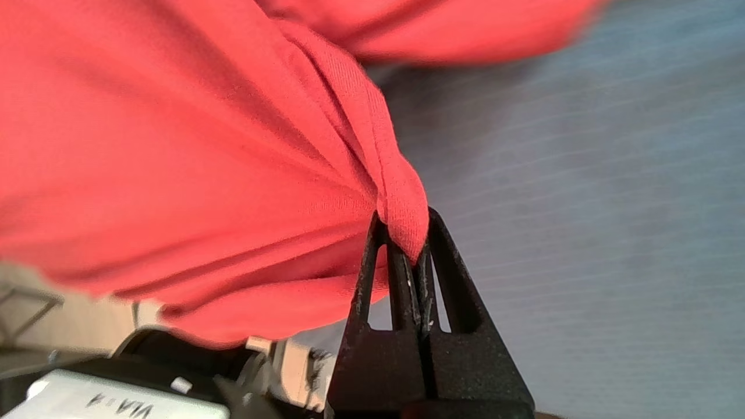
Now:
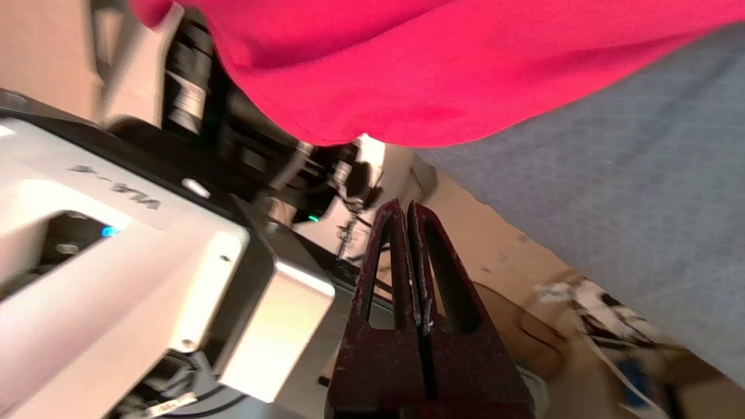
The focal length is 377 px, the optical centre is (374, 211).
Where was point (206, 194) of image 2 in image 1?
[189, 387]
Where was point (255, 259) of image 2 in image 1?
out of view
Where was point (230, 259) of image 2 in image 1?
out of view
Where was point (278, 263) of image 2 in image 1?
out of view
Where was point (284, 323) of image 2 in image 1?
out of view
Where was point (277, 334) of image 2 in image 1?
out of view
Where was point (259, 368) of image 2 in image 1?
out of view
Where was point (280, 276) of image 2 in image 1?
out of view
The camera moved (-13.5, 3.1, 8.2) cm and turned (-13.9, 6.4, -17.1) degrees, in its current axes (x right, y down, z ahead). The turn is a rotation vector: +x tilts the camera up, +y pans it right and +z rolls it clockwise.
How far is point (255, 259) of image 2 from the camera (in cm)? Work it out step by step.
In image 1: out of view, so can't triangulate
Estimated depth ≈ 29.9 cm
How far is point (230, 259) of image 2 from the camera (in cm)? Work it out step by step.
In image 1: out of view, so can't triangulate
Estimated depth ≈ 29.7 cm
